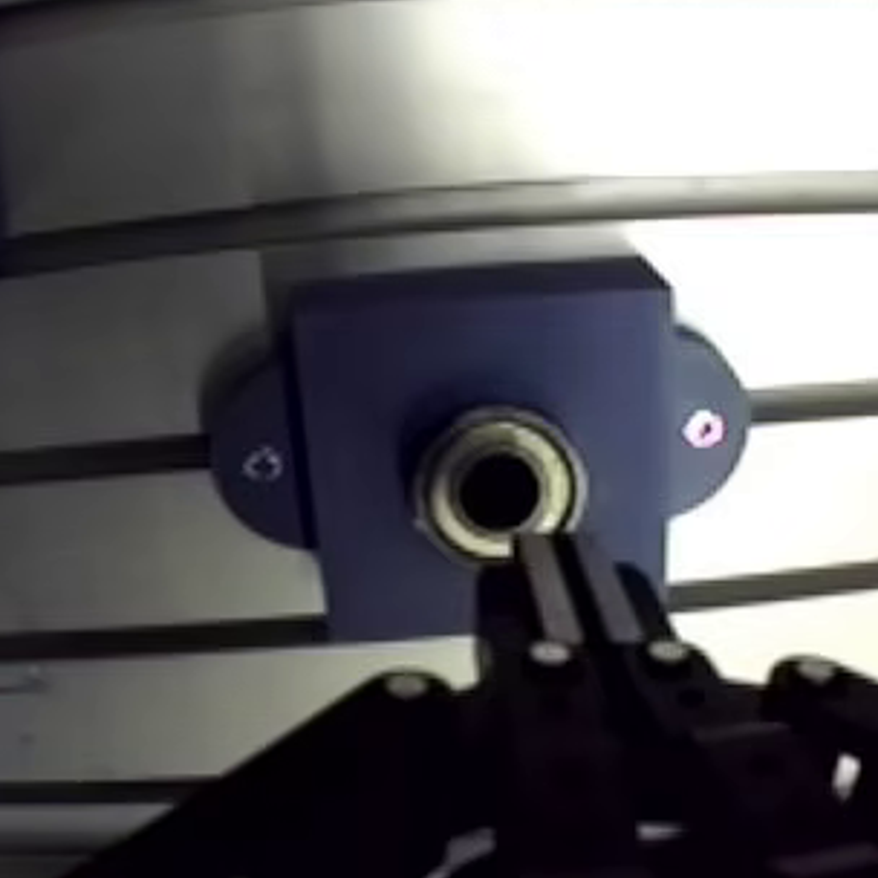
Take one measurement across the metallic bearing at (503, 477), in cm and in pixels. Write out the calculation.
Real size ≈ 3.3 cm
Opposite edges: (419, 518), (570, 446)
Size in pixels = √((570 − 419)² + (518 − 446)²) = 167 px
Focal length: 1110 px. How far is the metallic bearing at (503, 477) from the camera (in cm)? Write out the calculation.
Depth = focal length × real size / size in pixels = 1110 × 3.3 / 167 = 21.9 cm
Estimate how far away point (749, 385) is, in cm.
24.2
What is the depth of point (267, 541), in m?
0.26
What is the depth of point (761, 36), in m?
0.21
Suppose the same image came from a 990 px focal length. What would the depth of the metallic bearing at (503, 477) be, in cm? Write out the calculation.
Depth = focal length × real size / size in pixels = 990 × 3.3 / 167 = 19.6 cm
